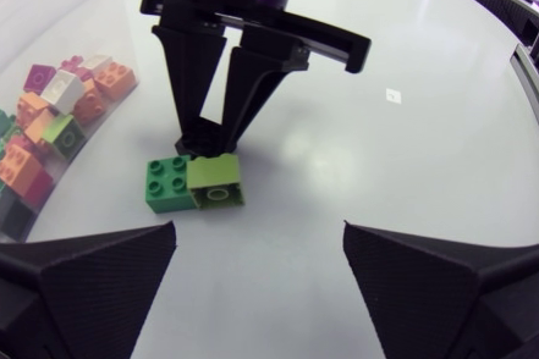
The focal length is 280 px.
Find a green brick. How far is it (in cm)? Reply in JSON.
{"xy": [168, 198], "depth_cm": 16.5}
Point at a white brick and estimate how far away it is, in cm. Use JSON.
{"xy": [65, 89], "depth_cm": 17.1}
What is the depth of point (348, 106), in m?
0.230
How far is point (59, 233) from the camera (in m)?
0.168
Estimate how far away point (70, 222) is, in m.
0.174
